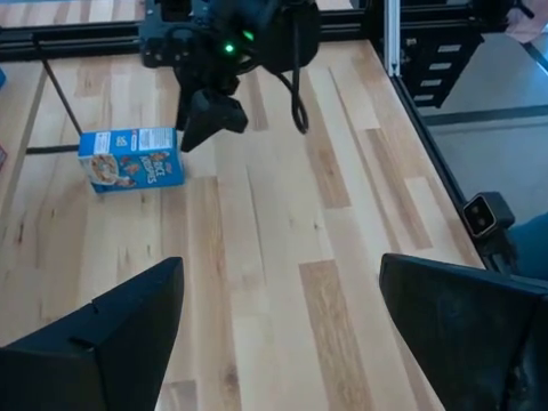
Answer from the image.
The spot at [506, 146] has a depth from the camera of 74 inches.
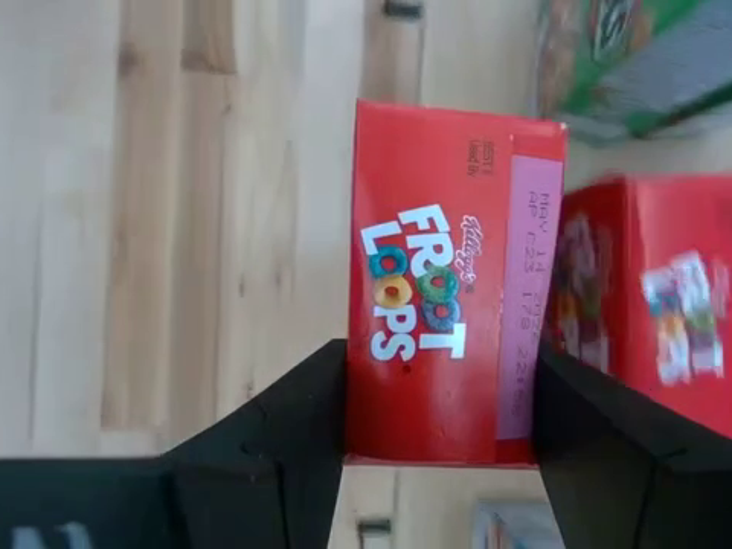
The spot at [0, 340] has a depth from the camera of 14 inches.
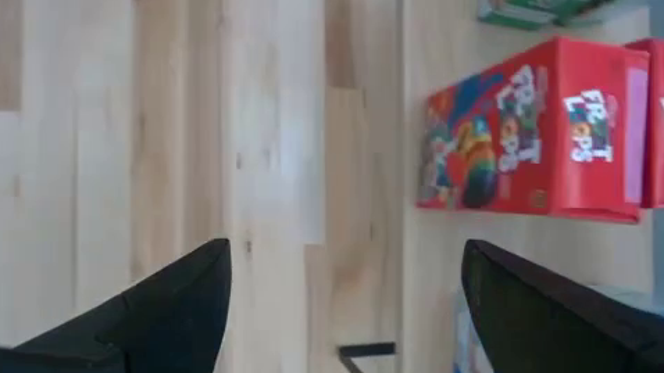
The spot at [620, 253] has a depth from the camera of 13 inches.
